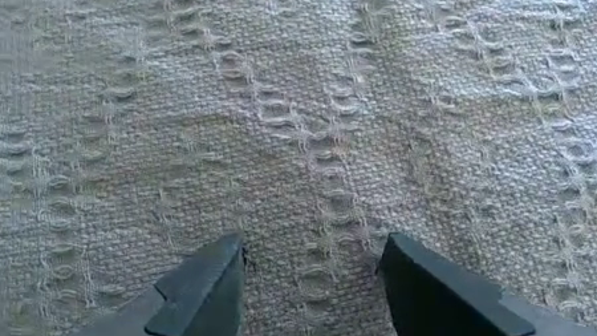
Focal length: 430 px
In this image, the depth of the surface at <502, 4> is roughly 5.7 inches.
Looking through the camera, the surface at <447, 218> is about 4.6 inches away.
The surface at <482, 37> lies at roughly 5.5 inches from the camera.
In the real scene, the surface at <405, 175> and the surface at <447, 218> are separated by 0.6 inches, point to point.
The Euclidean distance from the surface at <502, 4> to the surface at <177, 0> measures 4.2 inches.
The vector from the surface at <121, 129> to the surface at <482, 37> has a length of 4.5 inches.
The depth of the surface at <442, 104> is 5.1 inches.
